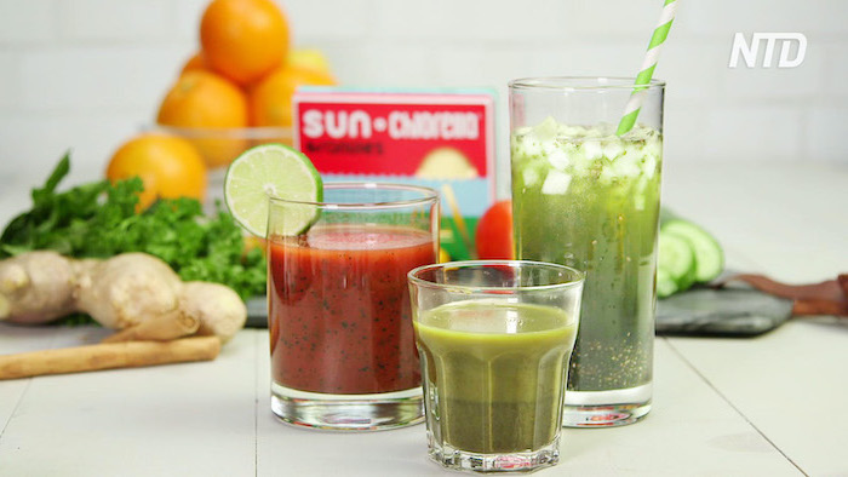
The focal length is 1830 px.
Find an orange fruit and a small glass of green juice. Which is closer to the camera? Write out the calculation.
Orange fruit: pixel (160, 167), depth ≈ 126.9 cm
Small glass of green juice: pixel (496, 360), depth ≈ 79.7 cm
Depths: 79.7 < 126.9
Answer: small glass of green juice
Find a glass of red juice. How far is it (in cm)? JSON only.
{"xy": [348, 304], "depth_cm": 85.8}
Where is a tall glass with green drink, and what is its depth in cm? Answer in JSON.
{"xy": [594, 228], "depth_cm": 85.5}
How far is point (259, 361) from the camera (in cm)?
99.3
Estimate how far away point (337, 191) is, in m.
0.91
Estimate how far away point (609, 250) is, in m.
0.86
